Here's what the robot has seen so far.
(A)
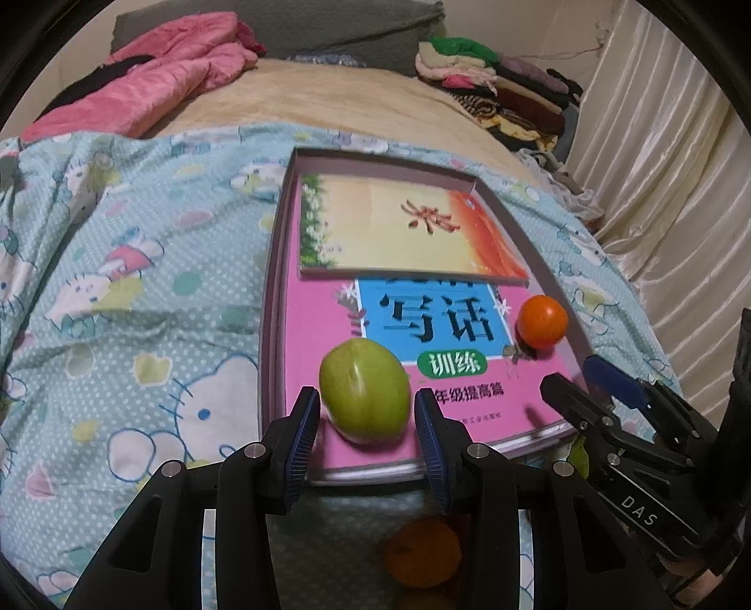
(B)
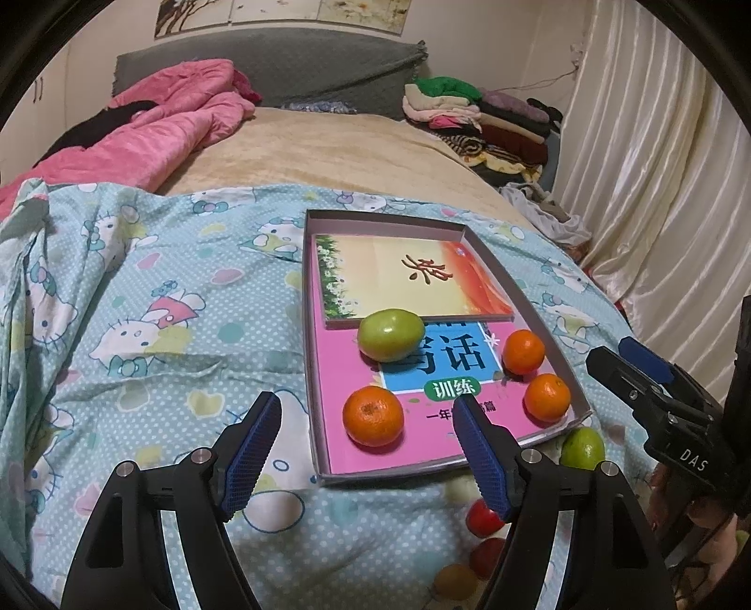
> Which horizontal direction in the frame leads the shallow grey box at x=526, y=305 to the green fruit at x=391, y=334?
left
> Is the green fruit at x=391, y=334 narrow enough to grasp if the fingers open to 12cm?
yes
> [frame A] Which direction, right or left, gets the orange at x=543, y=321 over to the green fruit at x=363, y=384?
left
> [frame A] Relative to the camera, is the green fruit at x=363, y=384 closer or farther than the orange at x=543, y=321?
closer
